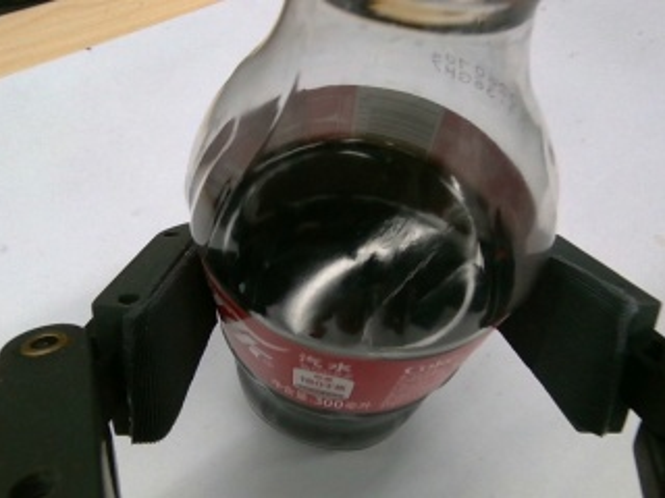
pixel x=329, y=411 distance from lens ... 8.9 cm.
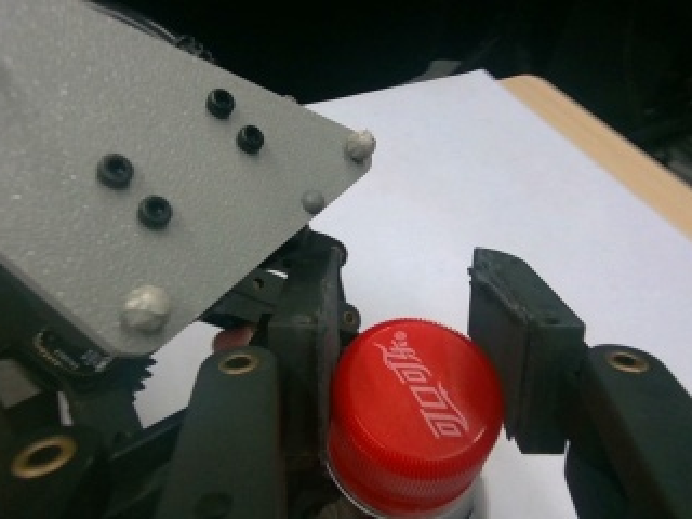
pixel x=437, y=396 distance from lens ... 10.0 cm.
